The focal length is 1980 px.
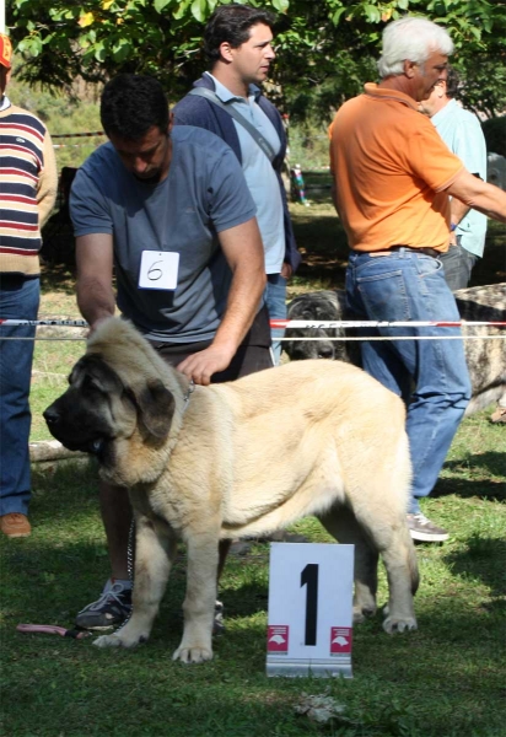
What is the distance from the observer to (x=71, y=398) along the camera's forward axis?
699cm

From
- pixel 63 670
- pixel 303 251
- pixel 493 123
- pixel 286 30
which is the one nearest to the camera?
pixel 63 670

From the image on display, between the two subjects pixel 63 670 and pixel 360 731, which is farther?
pixel 63 670

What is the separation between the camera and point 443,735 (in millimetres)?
6017

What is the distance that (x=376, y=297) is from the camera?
10.0m

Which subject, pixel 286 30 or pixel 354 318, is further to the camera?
pixel 286 30

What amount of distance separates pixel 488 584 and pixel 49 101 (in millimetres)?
54019

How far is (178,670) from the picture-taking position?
7098 millimetres

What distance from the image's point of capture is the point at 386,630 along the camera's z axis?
790 centimetres

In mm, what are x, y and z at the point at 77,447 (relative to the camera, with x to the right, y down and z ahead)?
(-621, 281, 7026)

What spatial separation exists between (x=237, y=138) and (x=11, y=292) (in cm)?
153

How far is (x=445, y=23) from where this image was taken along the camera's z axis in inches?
832

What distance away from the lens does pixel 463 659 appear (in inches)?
290

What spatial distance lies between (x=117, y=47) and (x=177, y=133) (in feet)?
44.7

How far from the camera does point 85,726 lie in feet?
20.6

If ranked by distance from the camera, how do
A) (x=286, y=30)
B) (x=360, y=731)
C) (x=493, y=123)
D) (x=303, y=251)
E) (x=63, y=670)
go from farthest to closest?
1. (x=493, y=123)
2. (x=303, y=251)
3. (x=286, y=30)
4. (x=63, y=670)
5. (x=360, y=731)

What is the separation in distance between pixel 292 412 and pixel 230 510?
0.48 m

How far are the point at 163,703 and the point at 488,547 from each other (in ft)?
11.9

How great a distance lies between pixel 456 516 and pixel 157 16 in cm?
1292

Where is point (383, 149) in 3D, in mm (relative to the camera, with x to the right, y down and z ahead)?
(636, -1067, 9632)

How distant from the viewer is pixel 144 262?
7802 millimetres

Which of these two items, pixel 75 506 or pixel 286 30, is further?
pixel 286 30

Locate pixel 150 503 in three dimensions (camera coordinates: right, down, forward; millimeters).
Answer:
(-378, 496, 7305)
